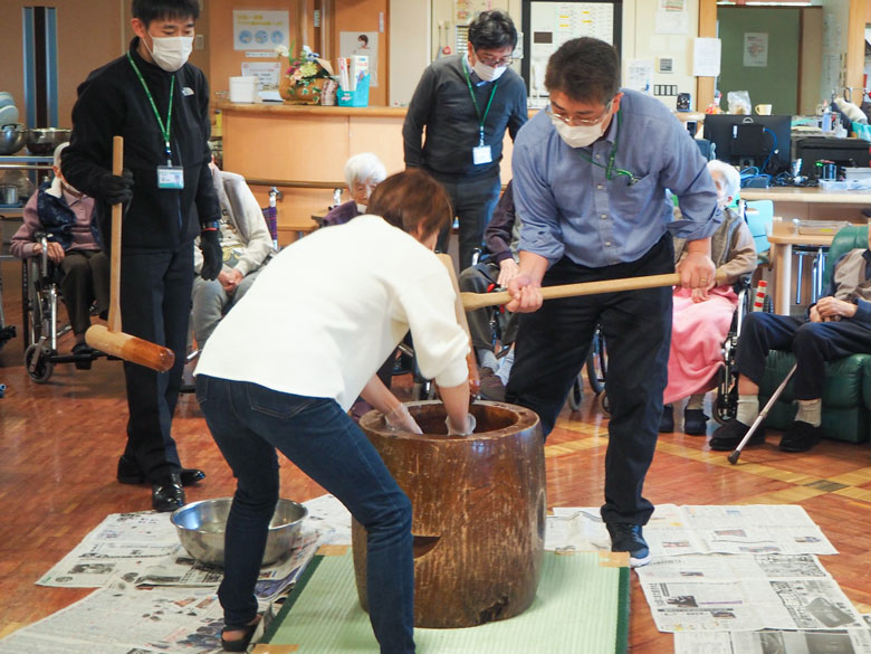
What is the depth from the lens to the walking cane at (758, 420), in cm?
389.5
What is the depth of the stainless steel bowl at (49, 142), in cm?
688.7
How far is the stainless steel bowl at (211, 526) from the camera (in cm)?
282.6
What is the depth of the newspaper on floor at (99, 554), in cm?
289.1
